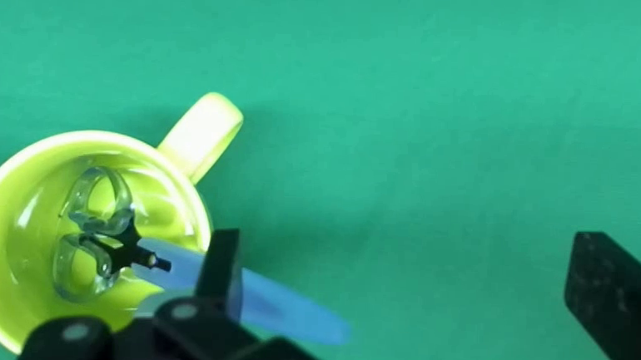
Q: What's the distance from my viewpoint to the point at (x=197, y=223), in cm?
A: 22.2cm.
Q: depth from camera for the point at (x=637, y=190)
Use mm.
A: 353mm.
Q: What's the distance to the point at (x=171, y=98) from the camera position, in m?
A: 0.318m.
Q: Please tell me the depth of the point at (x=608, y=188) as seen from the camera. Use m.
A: 0.351m.
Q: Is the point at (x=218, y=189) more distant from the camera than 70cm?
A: No.
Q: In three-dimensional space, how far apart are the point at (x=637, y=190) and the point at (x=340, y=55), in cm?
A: 18.4cm.
